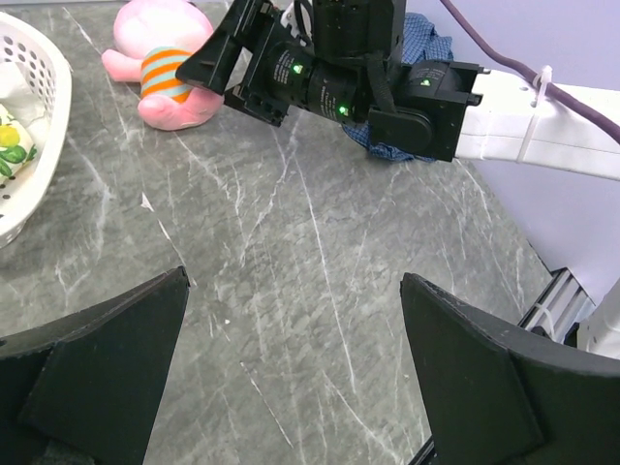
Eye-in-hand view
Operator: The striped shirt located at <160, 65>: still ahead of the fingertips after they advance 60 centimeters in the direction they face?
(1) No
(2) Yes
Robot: (1) No
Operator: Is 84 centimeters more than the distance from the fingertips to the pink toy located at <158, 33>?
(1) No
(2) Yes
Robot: (2) Yes
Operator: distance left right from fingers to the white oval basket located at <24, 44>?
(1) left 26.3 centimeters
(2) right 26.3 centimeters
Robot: (1) left 26.3 centimeters
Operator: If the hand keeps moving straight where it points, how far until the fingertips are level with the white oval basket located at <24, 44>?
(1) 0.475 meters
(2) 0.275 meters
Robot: (2) 0.275 meters
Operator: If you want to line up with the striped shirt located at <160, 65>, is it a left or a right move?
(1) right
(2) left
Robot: (2) left
